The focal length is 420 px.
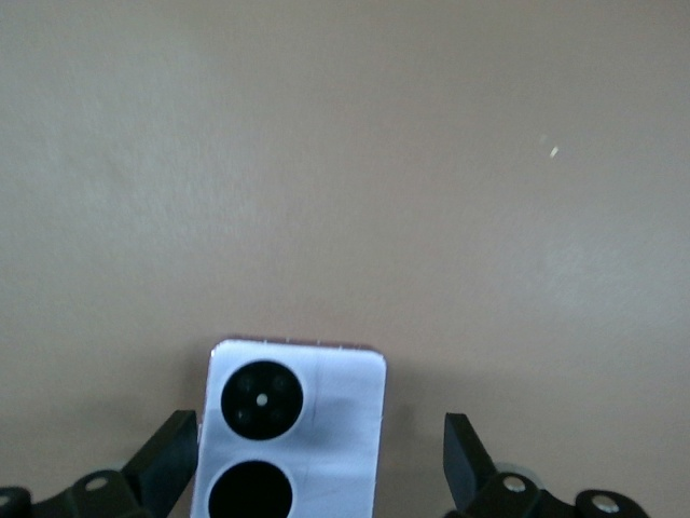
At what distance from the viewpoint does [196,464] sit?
0.149 meters

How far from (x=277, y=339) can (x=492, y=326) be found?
0.340 feet

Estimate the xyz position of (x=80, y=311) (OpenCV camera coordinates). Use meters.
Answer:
(-0.108, 0.019, 0.166)

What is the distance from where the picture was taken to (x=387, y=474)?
19.0 cm

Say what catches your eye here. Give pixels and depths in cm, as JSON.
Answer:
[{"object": "lavender phone", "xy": [289, 437], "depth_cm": 15.0}]

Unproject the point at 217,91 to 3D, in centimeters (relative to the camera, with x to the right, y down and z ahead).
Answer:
(-5.7, -7.6, 18.2)

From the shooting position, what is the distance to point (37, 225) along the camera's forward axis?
0.165m

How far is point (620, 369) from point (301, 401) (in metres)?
0.174

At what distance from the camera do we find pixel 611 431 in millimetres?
215

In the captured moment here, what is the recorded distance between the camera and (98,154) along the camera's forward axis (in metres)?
0.171

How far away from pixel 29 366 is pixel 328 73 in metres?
0.175

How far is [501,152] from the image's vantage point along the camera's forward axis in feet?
0.688

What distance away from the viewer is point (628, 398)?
21.8 cm

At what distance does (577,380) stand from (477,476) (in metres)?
0.130

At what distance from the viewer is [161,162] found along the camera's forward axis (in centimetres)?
17.6

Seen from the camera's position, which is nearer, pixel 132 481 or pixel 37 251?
pixel 132 481

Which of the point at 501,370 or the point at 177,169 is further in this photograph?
the point at 501,370

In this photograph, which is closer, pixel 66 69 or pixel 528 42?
pixel 66 69
